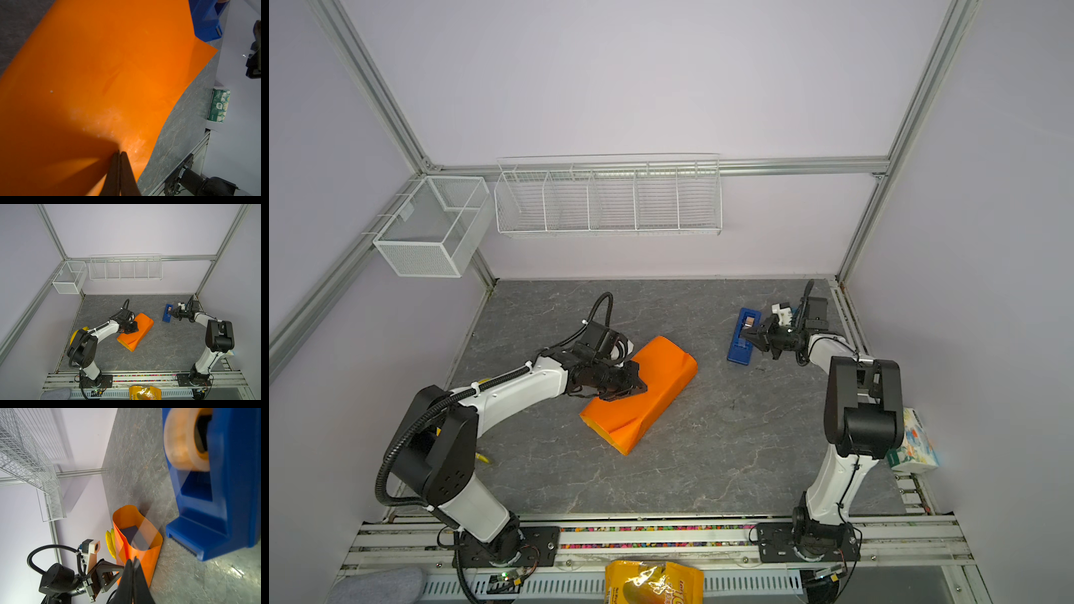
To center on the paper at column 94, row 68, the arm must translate left.
